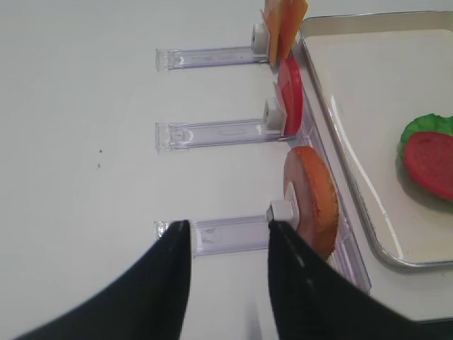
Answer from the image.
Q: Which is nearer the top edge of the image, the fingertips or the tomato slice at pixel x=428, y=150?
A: The tomato slice at pixel x=428, y=150
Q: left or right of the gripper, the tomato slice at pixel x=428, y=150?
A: Right
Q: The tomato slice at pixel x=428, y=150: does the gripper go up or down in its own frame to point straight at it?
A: Down
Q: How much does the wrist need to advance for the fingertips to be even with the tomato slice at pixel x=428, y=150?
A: Around 0.231 m
